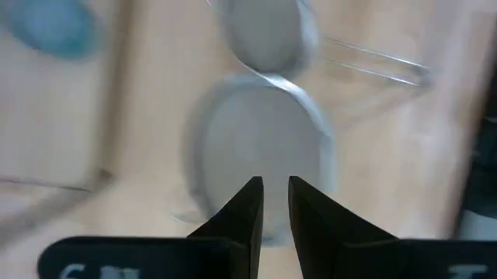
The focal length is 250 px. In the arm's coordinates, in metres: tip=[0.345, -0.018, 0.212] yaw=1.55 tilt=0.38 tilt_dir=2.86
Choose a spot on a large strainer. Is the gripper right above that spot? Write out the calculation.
Large strainer: at (260, 151)
Spot straight below the gripper: (243, 160)
Gap right in the image ≈ 0.020 m
Gap up in the image ≈ 0.011 m
Image right, in the arm's axes = (cos(yaw), sin(yaw)) = (cos(1.55), sin(1.55)) = (0.021, 1.000)
Image up, in the arm's axes = (-sin(yaw), cos(yaw)) = (-1.000, 0.021)
Move = gap right × image right + gap up × image up = 0.020 × (0.021, 1.000) + 0.011 × (-1.000, 0.021) = (-0.011, 0.020) m
Target = tip + move = (0.345, -0.018) + (-0.011, 0.020) = (0.334, 0.002) m
Length of the move = √((-0.011)² + 0.020²) = 0.023 m
Lined up (within 0.02 m)? 0.023 ≥ 0.02, so no
